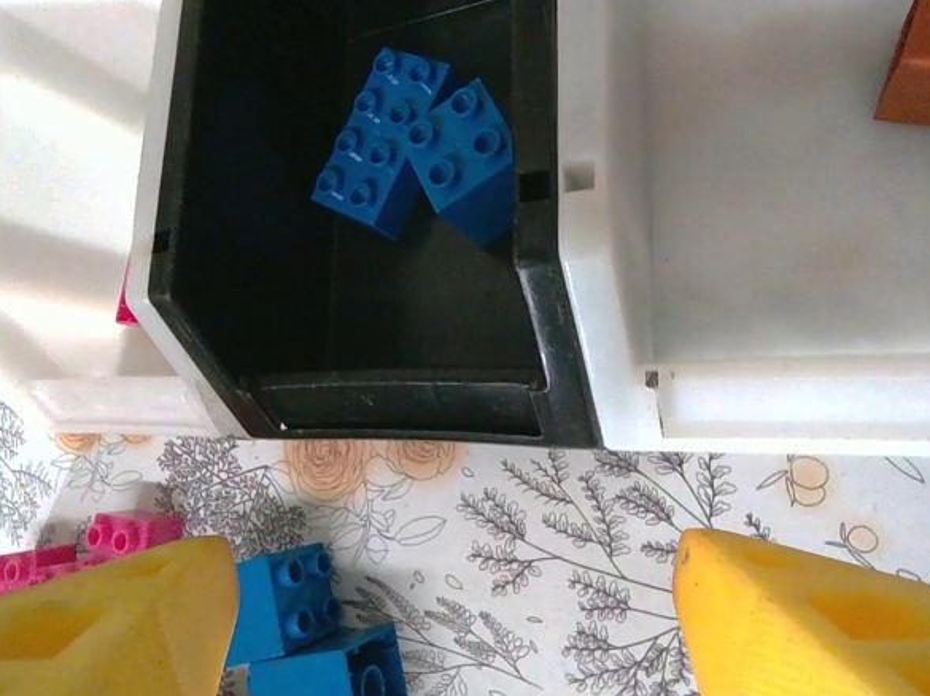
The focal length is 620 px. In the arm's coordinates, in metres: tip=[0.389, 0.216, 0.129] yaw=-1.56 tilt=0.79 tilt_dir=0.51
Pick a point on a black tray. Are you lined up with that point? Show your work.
Black tray: pixel (348, 329)
Going straight down, the gripper lands at: (610, 518)
Error right in the picture ≈ -0.091 m
Error up in the picture ≈ 0.069 m
Picture right, in the arm's axes = (cos(yaw), sin(yaw)) = (cos(-1.56), sin(-1.56)) = (0.011, -1.000)
Picture up, in the arm's axes = (-sin(yaw), cos(yaw)) = (1.000, 0.011)
Move = error right × picture right + error up × picture up = -0.091 × (0.011, -1.000) + 0.069 × (1.000, 0.011) = (0.068, 0.092) m
New position = tip + move = (0.389, 0.216) + (0.068, 0.092) = (0.457, 0.308) m
Length of the move = √(0.068² + 0.092²) = 0.114 m
Lined up (within 0.02 m)? 0.114 ≥ 0.02, so no
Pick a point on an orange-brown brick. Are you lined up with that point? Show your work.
Orange-brown brick: pixel (921, 59)
Going straight down, the gripper lands at: (610, 518)
Error right in the picture ≈ 0.090 m
Error up in the picture ≈ 0.108 m
Picture right, in the arm's axes = (cos(yaw), sin(yaw)) = (cos(-1.56), sin(-1.56)) = (0.011, -1.000)
Picture up, in the arm's axes = (-sin(yaw), cos(yaw)) = (1.000, 0.011)
Move = error right × picture right + error up × picture up = 0.090 × (0.011, -1.000) + 0.108 × (1.000, 0.011) = (0.109, -0.089) m
New position = tip + move = (0.389, 0.216) + (0.109, -0.089) = (0.498, 0.127) m
Length of the move = √(0.109² + (-0.089)²) = 0.141 m
Lined up (within 0.02 m)? 0.141 ≥ 0.02, so no
